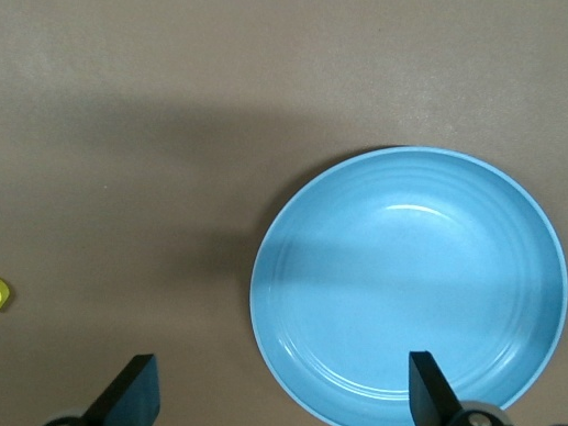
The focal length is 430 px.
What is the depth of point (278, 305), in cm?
28.1
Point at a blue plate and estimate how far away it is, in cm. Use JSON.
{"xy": [409, 290], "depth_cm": 28.4}
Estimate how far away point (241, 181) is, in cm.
27.8
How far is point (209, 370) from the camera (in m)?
0.306
